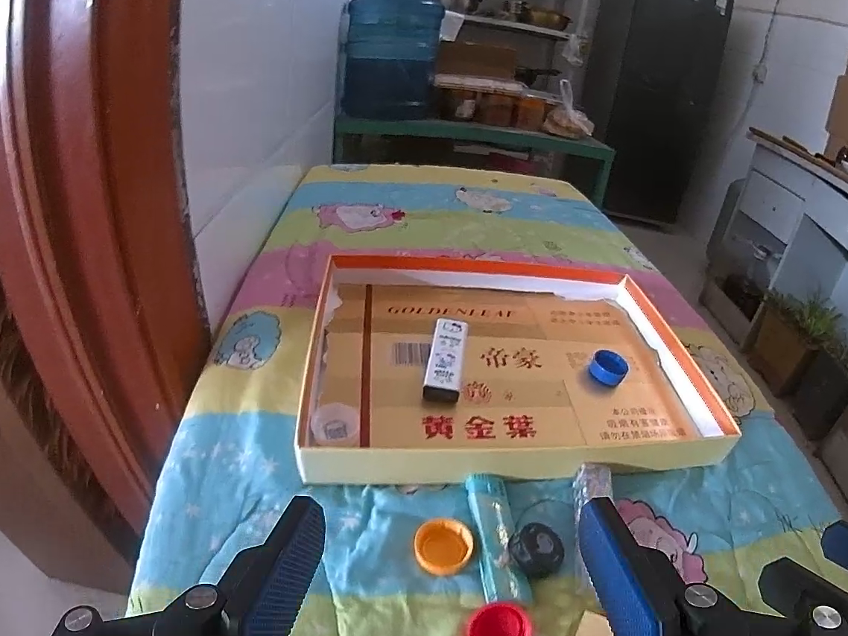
When the red cap at 498,634 and the black refrigerator are slid together sideways, which edge of the black refrigerator makes contact, right or left?
A. left B. right
A.

Does the black refrigerator appear somewhere other than right of the photo's centre?
A. no B. yes
A.

Compared with the blue bottle cap at 606,368, does the black refrigerator need the focus ring turned more toward minimum focus?
A. no B. yes
A.

If pixels are streamed from the bottom row upward, does the blue bottle cap at 606,368 arrive after the red cap at 498,634?
A. yes B. no
A.

Suppose scene points in front of the lens get negative z values. Which object's z is the minimum of the two, the black refrigerator or the red cap at 498,634?
A. the black refrigerator B. the red cap
A.

Suppose you tipped the photo onto its side so its top edge faced right. Which of the black refrigerator or the blue bottle cap at 606,368 would sit nearer the right edge?
A. the blue bottle cap B. the black refrigerator
B.

